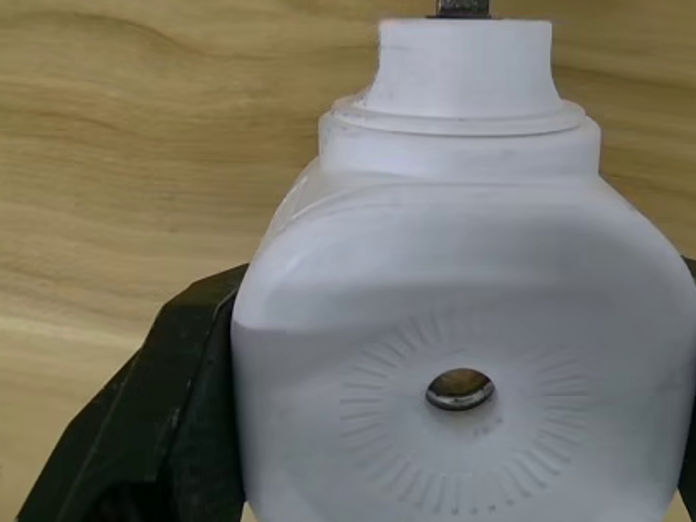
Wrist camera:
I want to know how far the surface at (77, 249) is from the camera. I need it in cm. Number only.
16.0

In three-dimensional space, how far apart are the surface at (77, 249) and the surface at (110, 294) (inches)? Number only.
0.5

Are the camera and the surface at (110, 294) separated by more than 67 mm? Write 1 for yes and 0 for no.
1

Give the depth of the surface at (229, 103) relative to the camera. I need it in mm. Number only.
146

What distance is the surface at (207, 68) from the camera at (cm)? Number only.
14.4

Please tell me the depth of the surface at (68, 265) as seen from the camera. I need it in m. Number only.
0.162

